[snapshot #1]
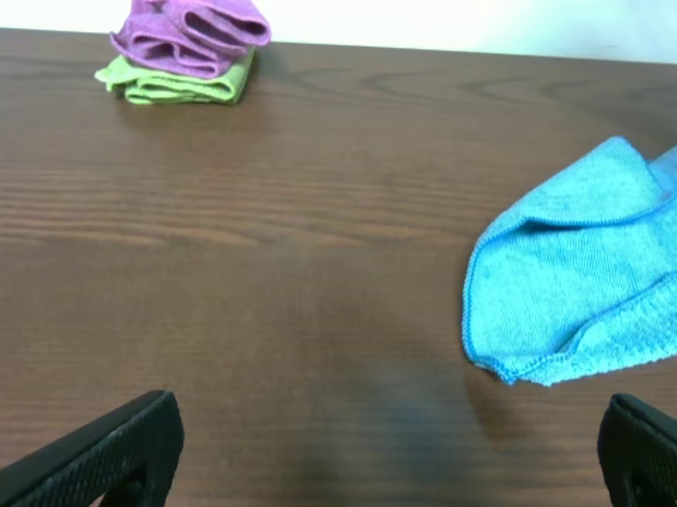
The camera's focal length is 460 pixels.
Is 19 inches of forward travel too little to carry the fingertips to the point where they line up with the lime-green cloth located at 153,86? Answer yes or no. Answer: no
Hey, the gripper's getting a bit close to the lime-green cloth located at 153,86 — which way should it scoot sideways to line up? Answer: left
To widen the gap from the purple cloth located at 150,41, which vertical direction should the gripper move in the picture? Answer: down
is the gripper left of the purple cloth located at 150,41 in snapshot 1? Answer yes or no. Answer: no
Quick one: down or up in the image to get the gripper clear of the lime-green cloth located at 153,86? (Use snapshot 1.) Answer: down
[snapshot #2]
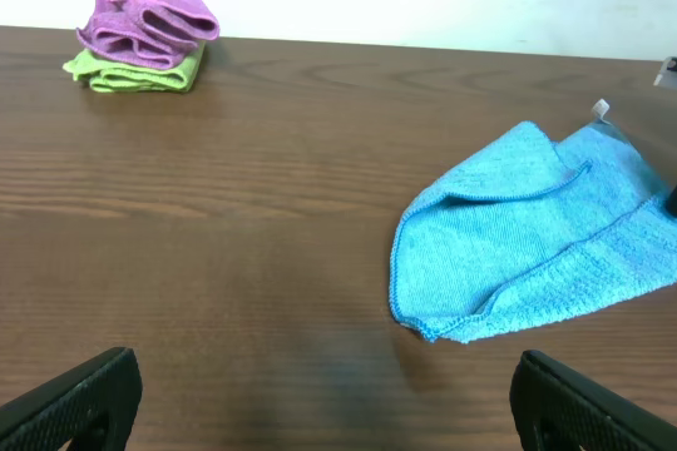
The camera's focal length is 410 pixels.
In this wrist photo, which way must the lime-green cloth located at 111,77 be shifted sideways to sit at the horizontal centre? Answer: right
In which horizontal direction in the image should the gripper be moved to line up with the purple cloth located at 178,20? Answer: left
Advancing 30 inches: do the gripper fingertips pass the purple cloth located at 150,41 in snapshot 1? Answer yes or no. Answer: yes
